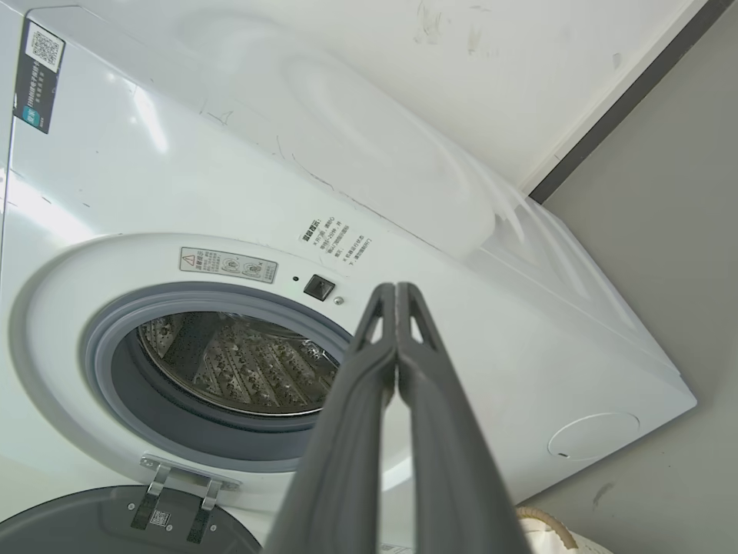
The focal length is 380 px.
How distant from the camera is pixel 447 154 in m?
0.63

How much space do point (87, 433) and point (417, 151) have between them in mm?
589

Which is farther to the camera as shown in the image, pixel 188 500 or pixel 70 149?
pixel 188 500

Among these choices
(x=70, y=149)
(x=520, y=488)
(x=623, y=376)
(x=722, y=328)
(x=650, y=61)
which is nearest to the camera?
(x=70, y=149)

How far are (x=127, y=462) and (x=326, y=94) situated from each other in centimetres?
57.9

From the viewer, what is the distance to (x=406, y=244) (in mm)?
304

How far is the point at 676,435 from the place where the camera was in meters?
0.45

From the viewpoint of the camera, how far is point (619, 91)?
2.473ft

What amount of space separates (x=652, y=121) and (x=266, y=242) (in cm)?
82.4

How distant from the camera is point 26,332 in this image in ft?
1.32

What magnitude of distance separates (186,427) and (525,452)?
1.554 feet

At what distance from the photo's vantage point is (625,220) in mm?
682

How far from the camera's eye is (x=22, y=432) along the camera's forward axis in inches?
19.52

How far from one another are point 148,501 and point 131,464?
0.06m

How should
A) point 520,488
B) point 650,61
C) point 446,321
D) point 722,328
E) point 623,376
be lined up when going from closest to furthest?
point 446,321 → point 623,376 → point 722,328 → point 520,488 → point 650,61

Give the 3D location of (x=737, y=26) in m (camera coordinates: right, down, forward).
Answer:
(0.678, -0.462, 0.616)

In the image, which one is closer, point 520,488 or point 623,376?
point 623,376

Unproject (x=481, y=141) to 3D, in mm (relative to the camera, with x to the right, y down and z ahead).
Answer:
(261, -314, 862)

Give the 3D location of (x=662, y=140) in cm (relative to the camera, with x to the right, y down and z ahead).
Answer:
(56.0, -26.2, 67.7)

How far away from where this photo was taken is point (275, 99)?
346 mm

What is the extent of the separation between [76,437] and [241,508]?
0.26m

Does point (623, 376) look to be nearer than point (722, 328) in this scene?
Yes

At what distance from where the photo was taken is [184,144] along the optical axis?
0.866 ft
